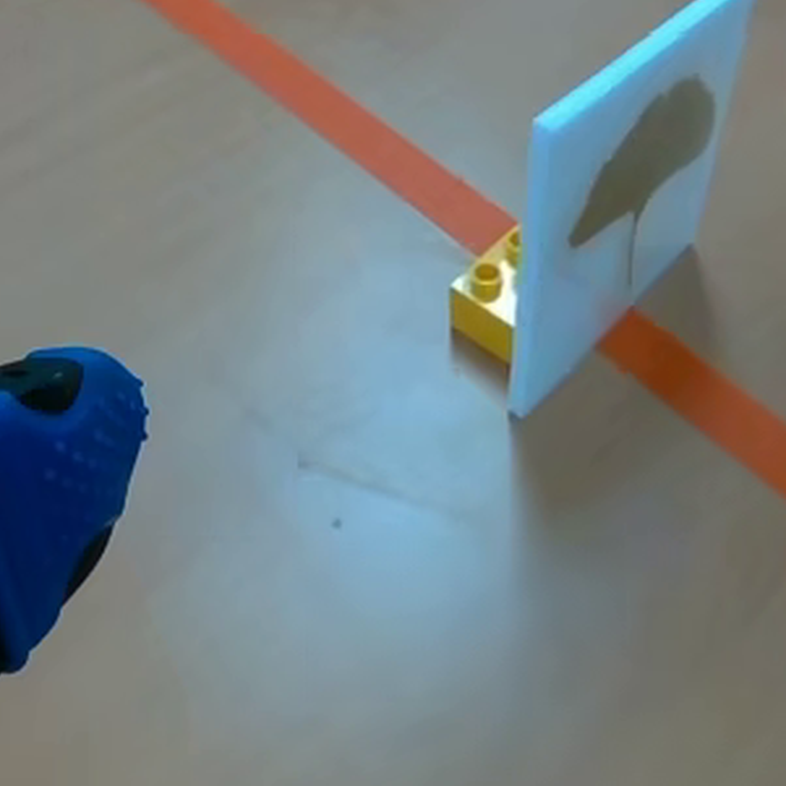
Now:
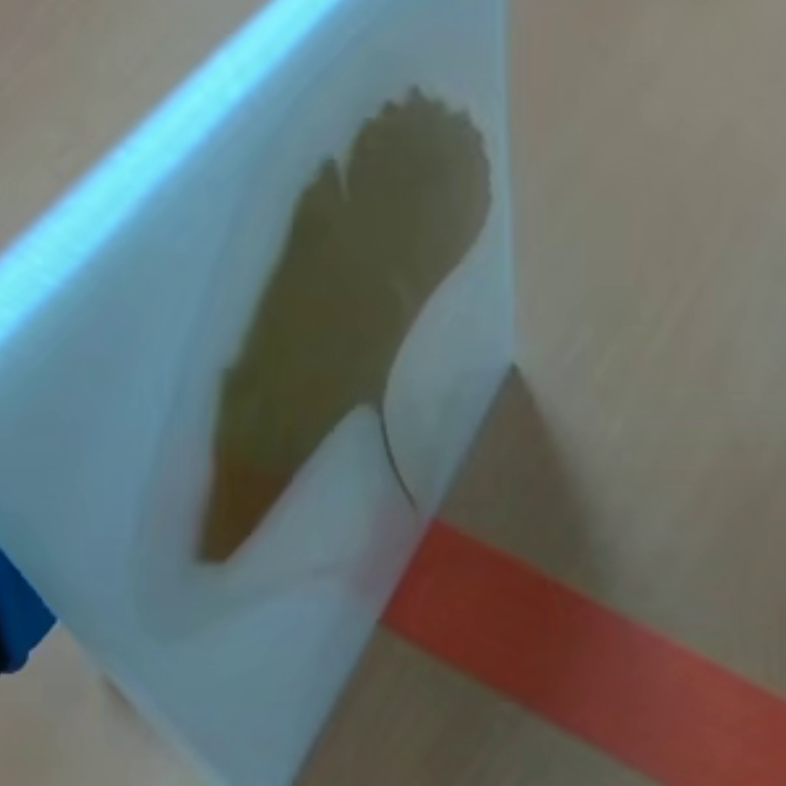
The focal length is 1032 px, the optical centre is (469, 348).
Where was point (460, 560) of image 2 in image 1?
[643, 330]
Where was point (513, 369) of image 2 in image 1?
[690, 247]
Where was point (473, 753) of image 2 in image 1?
[632, 414]
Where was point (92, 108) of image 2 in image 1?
[469, 50]
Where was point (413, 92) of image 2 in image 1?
[695, 76]
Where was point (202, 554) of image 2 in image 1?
[569, 239]
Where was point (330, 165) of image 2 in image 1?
[660, 96]
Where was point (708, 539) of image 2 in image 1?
[779, 352]
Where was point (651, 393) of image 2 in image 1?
[766, 276]
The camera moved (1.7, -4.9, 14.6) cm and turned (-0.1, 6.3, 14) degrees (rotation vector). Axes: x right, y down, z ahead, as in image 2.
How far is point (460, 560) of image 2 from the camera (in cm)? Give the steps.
Match in image 1: (643, 330)
Lens distortion: small
Without the rotation = (643, 330) rotated by (0.1, -6.3, -14) degrees = (520, 301)
Parallax in y = 301 - 560 = -259 px
Pixels from centre = 301 - 348 = -47 px
Depth = (focal length · move down - pixels from centre · move ahead) / parallax = (1032 · (-4.9) - (-47) · 14.6) / (-259) = (-5056.8 - (-686.2)) / (-259) = -4370.6 / (-259) = 16.9 cm
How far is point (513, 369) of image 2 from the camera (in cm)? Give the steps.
Match in image 1: (690, 247)
Lens distortion: small
Without the rotation = (690, 247) rotated by (0.1, -6.3, -14) degrees = (544, 211)
Parallax in y = 211 - 369 = -158 px
Pixels from centre = 211 - 348 = -137 px
Depth = (focal length · move down - pixels from centre · move ahead) / parallax = (1032 · (-4.9) - (-137) · 14.6) / (-158) = (-5056.8 - (-2000.2)) / (-158) = -3056.6 / (-158) = 19.3 cm
